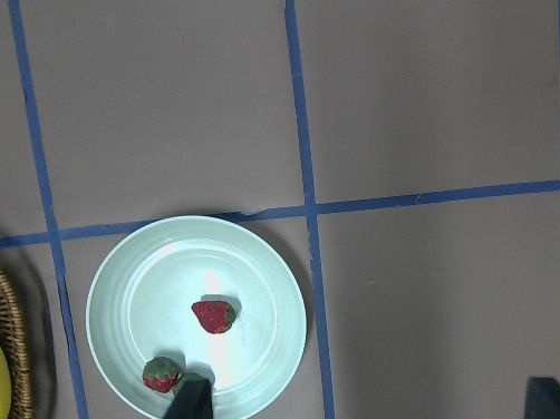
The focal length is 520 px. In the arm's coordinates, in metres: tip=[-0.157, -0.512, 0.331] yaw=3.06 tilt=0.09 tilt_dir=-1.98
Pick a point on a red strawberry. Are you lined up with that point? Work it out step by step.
Red strawberry: pixel (215, 317)
Going straight down, the gripper lands at: (341, 264)
Offset right in the picture ≈ -0.111 m
Offset up in the picture ≈ -0.040 m
Picture right, in the arm's axes = (cos(yaw), sin(yaw)) = (cos(3.06), sin(3.06)) = (-0.997, 0.082)
Picture up, in the arm's axes = (-sin(yaw), cos(yaw)) = (-0.082, -0.997)
Move = offset right × picture right + offset up × picture up = -0.111 × (-0.997, 0.082) + (-0.040) × (-0.082, -0.997) = (0.114, 0.031) m
Goal = tip + move = (-0.157, -0.512) + (0.114, 0.031) = (-0.043, -0.481) m
Distance to move = √(0.114² + 0.031²) = 0.118 m
Lined up (within 0.02 m)? 0.118 ≥ 0.02, so no
